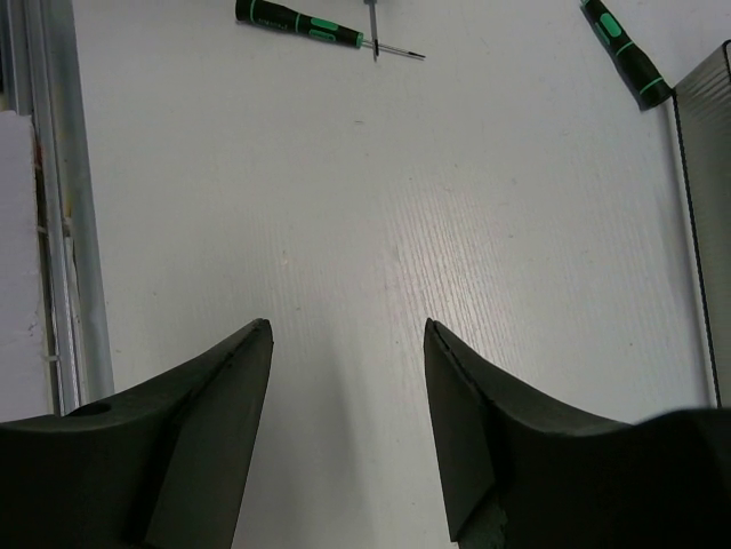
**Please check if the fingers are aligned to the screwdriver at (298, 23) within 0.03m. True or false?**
False.

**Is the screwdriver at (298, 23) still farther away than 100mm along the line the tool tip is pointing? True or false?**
True.

